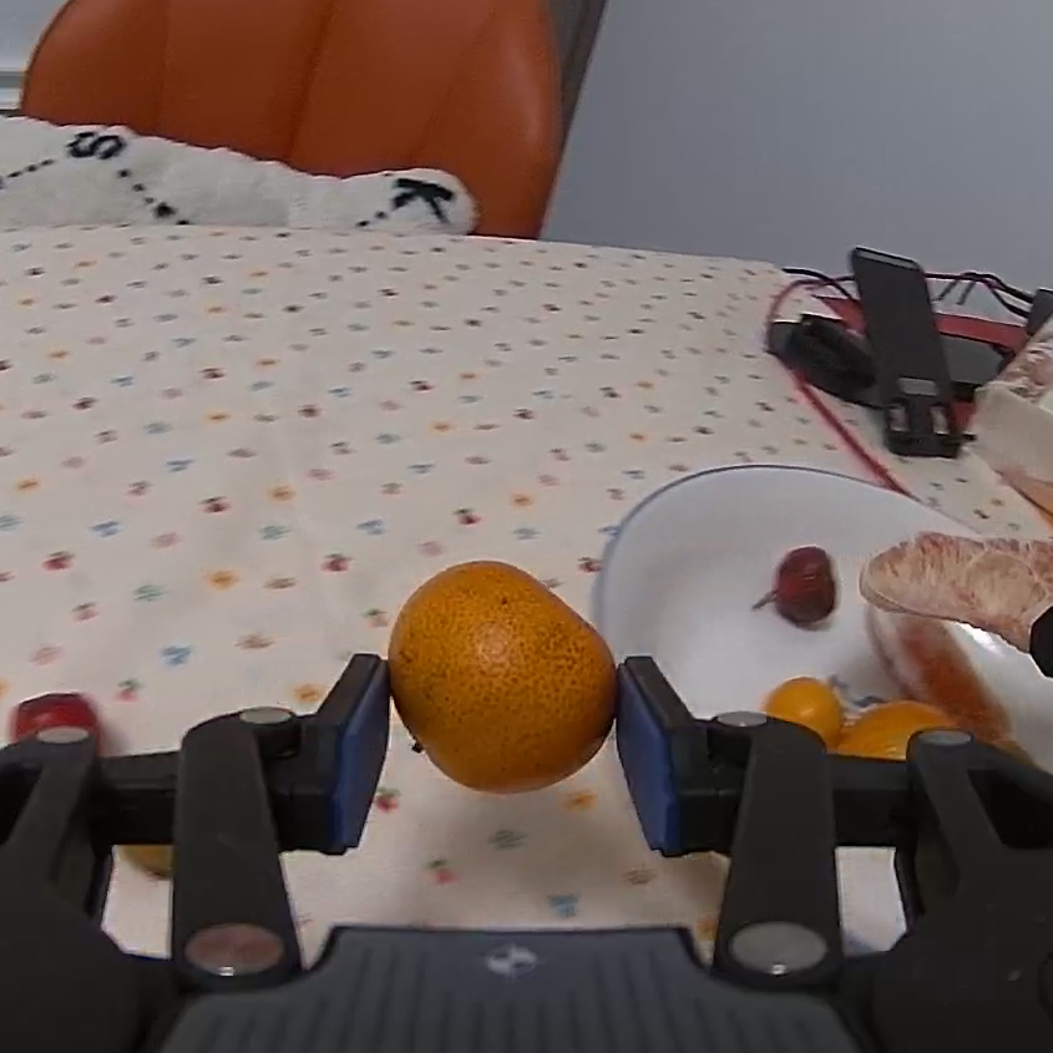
### For my lab report, what is the width of the orange at (500,679) (cm)? Return JSON.
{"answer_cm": 4.0}

### Quick one: depth of the orange at (500,679) (cm)? Return JSON.
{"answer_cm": 14.0}

